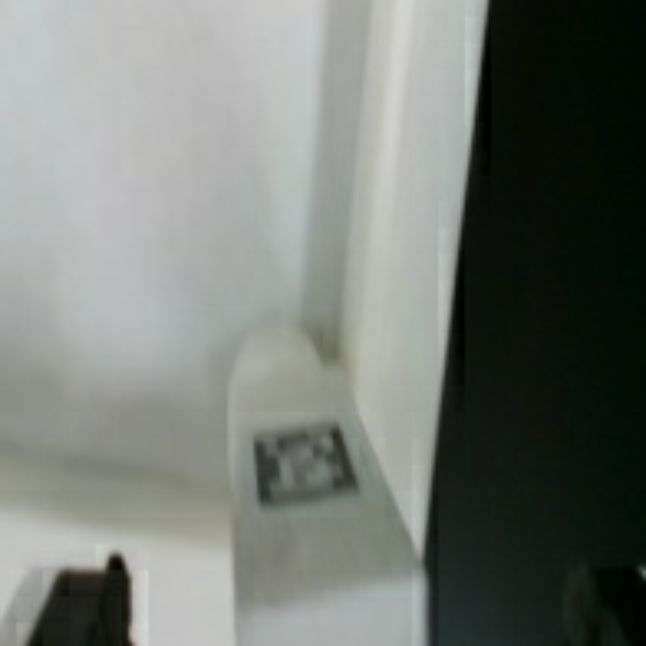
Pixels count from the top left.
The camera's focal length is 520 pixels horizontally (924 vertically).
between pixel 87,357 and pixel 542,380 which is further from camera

pixel 542,380

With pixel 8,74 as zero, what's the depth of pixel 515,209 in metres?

0.035 m

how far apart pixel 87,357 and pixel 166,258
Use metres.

0.030 m

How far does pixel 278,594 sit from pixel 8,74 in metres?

0.126 m

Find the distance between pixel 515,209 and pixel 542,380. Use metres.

0.039 m

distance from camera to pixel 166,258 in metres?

0.165 m

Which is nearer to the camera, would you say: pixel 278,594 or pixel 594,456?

pixel 278,594

